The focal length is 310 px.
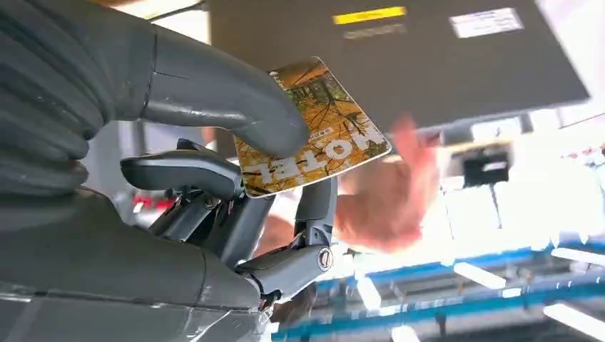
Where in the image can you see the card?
(314, 132)

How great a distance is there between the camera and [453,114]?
28.7 cm

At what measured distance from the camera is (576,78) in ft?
0.972

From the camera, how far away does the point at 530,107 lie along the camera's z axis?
289 mm

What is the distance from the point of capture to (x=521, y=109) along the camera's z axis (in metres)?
0.289

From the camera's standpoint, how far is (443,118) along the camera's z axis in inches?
11.24
